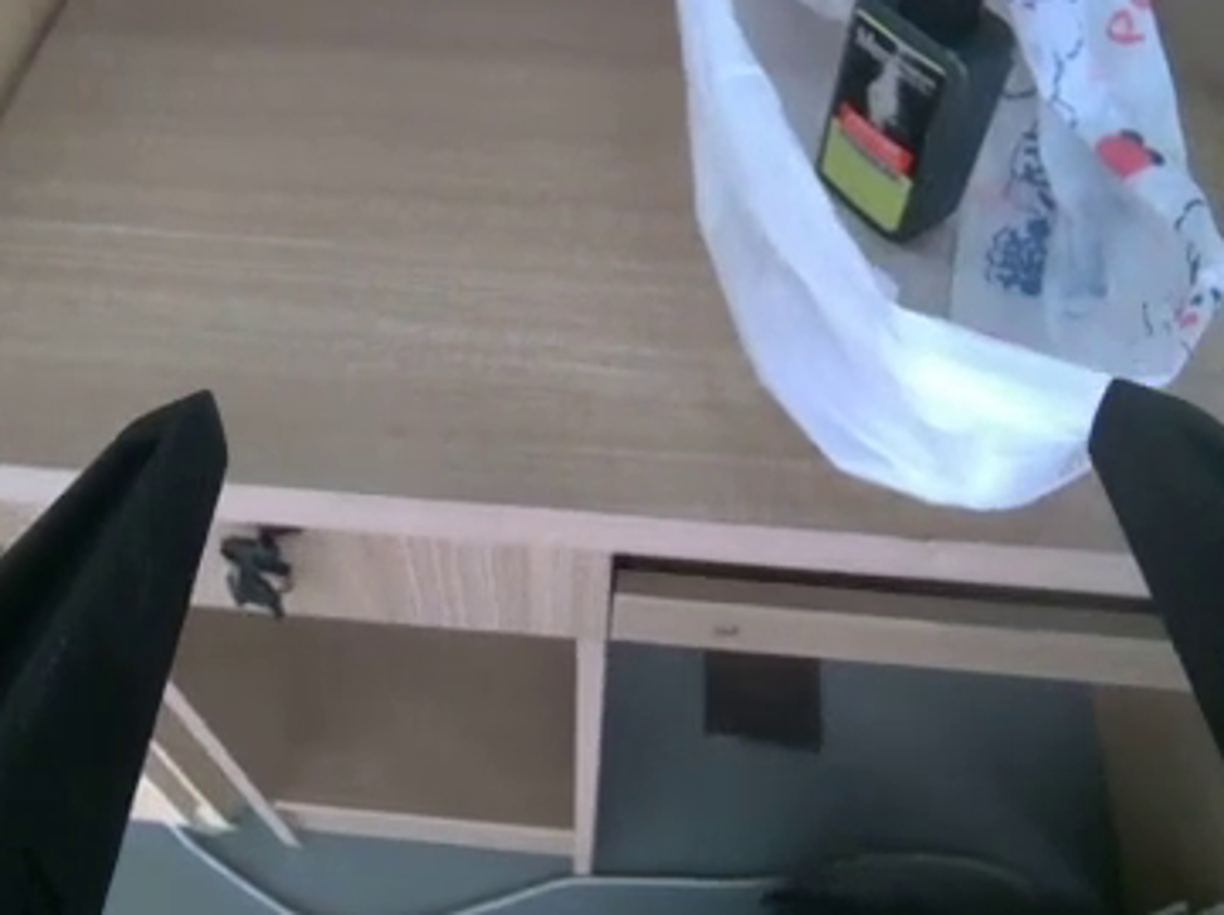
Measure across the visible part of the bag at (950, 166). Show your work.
Actual size: about 20.7 cm
Endpoints: (697, 190), (1186, 145)
Apparent size = sqrt((1186 - 697)^2 + (190 - 145)^2) = 491 px
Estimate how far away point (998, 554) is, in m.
0.412
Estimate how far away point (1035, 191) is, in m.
0.493
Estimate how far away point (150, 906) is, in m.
1.017
